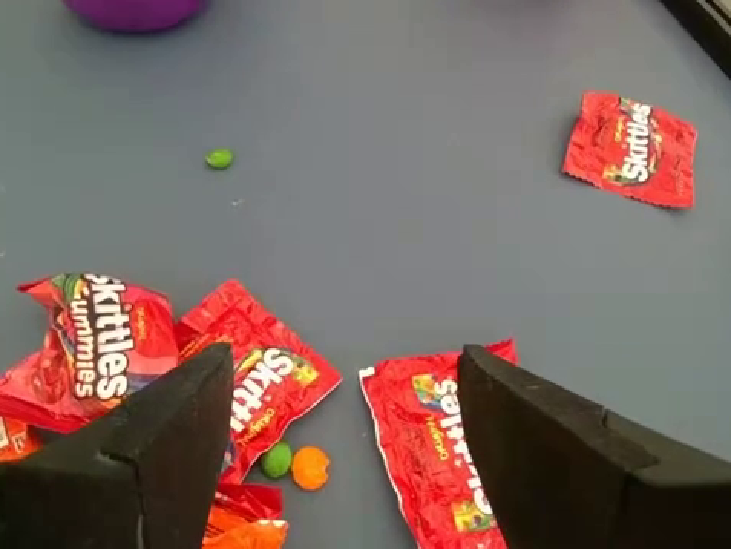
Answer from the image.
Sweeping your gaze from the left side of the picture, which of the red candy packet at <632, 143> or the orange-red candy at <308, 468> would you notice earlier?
The orange-red candy.
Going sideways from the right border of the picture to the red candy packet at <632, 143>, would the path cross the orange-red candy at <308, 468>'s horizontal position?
No.
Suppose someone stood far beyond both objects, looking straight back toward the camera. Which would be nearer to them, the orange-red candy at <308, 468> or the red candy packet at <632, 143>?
The red candy packet.
